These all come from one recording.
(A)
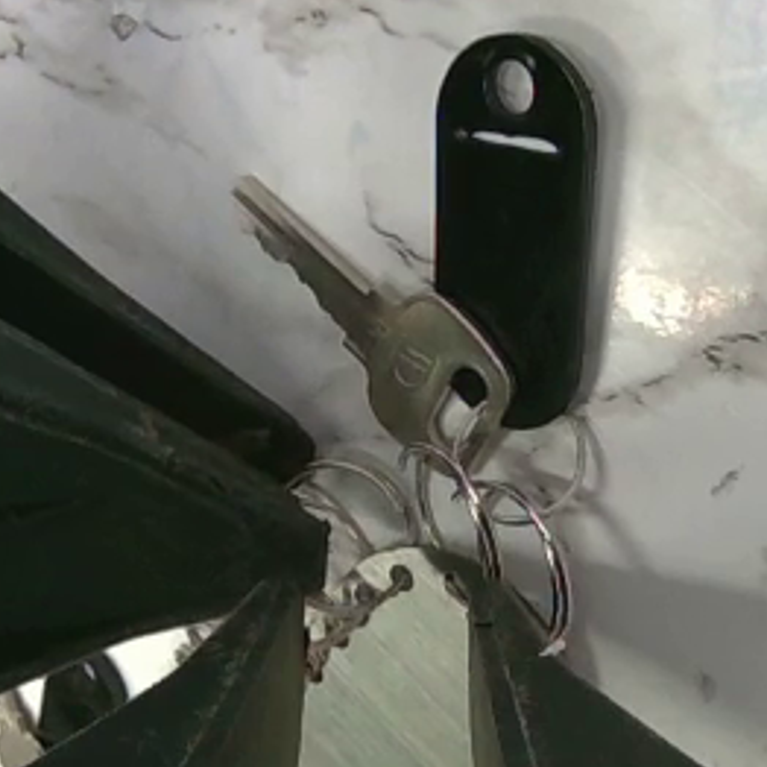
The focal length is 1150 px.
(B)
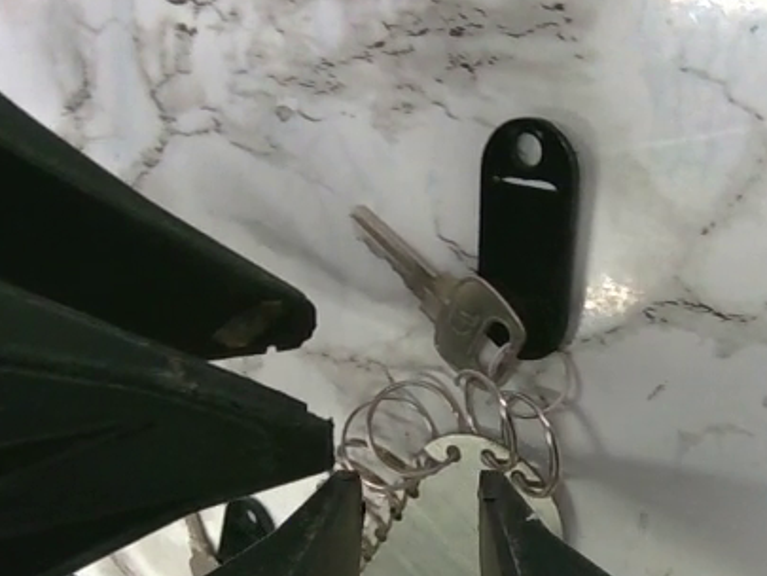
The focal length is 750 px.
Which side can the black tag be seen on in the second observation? right
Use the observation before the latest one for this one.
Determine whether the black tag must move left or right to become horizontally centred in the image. left
